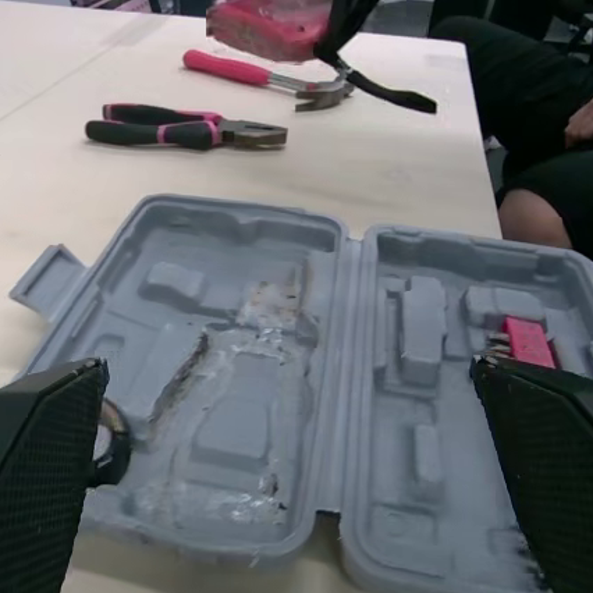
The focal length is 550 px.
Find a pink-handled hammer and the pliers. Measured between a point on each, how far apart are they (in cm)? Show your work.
Pink-handled hammer: pixel (251, 75), depth: about 52.6 cm
Pliers: pixel (183, 131), depth: about 40.9 cm
Offset across the image: about 11.1 cm
Depth offset = 52.6 - 40.9 = 11.7 cm
Straight-line distance = sqrt(offset across the image^2 + depth offset^2) = sqrt(11.1^2 + 11.7^2) = 16.1 cm
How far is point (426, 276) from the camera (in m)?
0.282
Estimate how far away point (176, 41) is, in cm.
63.8
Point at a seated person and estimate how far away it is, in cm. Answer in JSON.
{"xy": [585, 119], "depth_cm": 87.4}
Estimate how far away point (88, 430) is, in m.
0.092
